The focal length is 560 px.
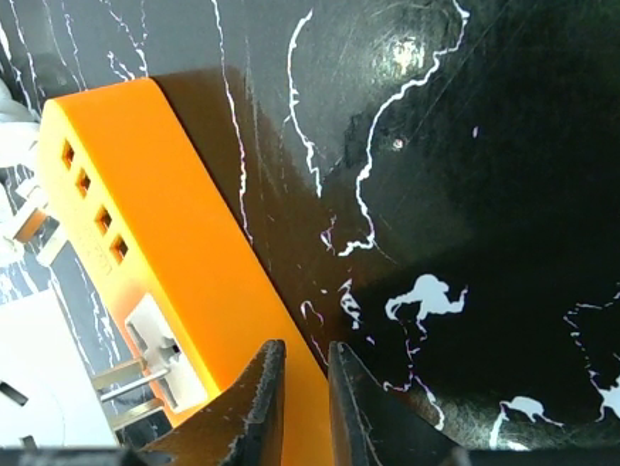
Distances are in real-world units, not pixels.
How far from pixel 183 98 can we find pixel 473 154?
0.09 m

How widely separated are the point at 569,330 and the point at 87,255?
143 mm

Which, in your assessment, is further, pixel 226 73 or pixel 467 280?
pixel 226 73

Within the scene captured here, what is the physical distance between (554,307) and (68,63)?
0.627ft

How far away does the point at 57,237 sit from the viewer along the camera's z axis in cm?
22.9

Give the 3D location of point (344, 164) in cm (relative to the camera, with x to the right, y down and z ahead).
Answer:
(0.8, -1.5, 12.5)

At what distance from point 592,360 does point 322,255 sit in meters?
0.07

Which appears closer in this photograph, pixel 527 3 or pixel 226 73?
pixel 527 3

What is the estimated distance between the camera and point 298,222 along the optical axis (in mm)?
144

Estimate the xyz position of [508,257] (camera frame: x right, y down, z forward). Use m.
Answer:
(0.037, 0.005, 0.102)

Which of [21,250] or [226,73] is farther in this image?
[21,250]

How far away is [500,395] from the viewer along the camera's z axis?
0.374ft

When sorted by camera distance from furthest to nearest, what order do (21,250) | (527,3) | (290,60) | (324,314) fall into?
(21,250), (324,314), (290,60), (527,3)

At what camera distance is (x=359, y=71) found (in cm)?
11.4

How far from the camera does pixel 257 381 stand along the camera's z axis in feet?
0.37

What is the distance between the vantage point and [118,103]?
162mm

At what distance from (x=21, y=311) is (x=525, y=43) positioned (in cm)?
12.2

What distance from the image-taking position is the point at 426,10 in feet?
0.32

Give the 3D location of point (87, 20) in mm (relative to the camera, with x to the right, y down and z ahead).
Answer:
(-74, -70, 190)

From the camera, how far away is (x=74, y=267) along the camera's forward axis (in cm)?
29.7

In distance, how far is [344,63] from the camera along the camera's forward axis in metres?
0.12

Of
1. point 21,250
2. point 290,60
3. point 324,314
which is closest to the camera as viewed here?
point 290,60

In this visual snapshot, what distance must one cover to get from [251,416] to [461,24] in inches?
2.96
